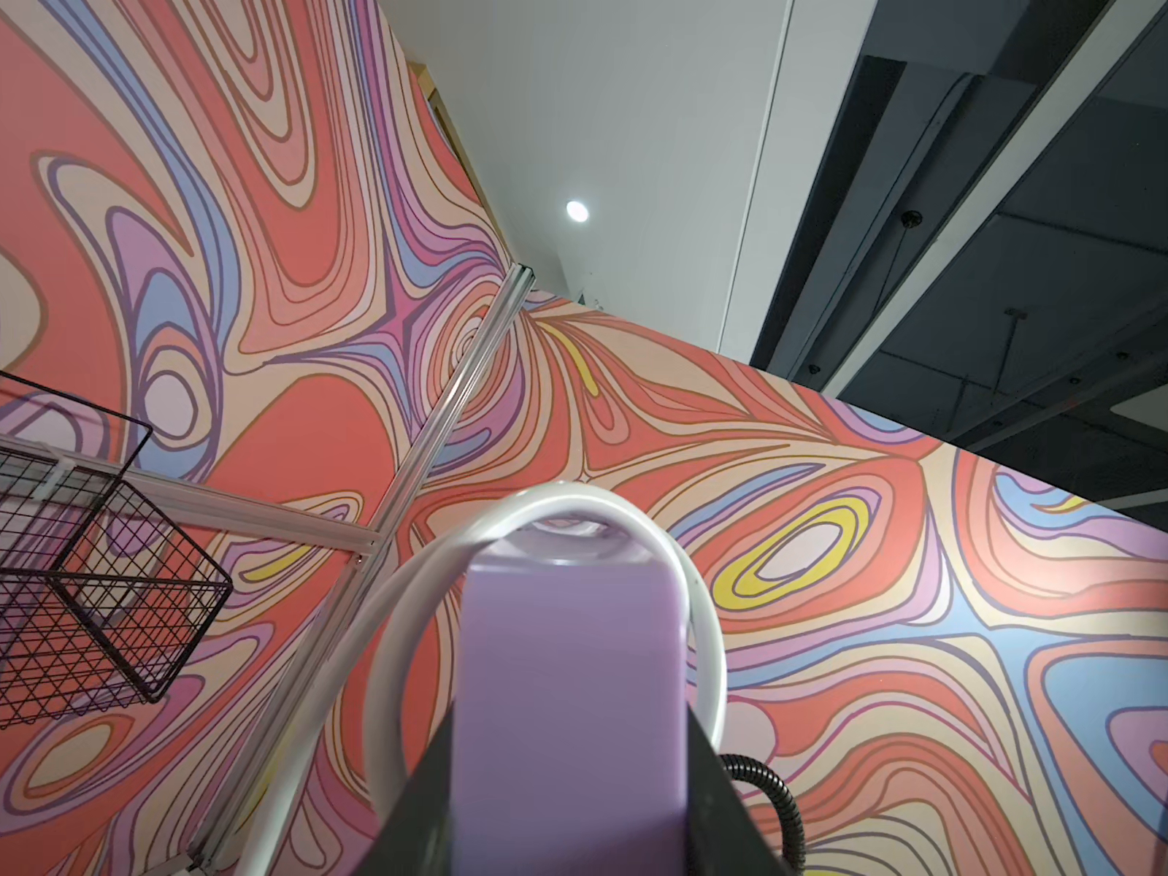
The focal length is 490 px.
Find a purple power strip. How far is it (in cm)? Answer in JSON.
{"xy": [569, 755], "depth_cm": 6.8}
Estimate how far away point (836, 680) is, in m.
0.618
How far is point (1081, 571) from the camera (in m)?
0.605
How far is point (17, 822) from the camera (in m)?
0.467
